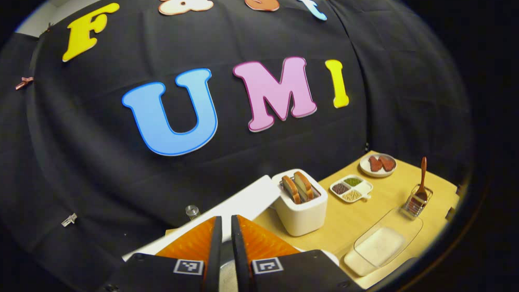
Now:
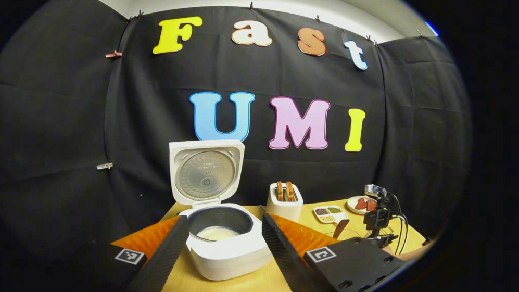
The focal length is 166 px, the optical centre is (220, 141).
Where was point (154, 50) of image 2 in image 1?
[64, 58]
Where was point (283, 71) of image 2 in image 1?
[235, 31]
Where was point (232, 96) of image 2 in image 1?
[179, 79]
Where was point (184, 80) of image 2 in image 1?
[110, 81]
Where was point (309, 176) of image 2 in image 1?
[305, 149]
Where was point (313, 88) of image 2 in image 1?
[280, 44]
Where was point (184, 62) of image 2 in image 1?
[103, 58]
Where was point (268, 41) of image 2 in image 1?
[209, 4]
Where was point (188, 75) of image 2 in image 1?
[113, 73]
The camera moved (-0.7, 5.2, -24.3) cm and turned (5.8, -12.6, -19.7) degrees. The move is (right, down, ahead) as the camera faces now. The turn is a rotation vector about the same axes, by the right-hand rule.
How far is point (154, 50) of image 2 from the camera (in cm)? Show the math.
In image 1: (64, 58)
Lens distortion: too large to triangulate
Depth ≈ 78.9 cm
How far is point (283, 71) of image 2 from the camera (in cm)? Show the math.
In image 1: (235, 31)
Lens distortion: too large to triangulate
Depth ≈ 76.9 cm
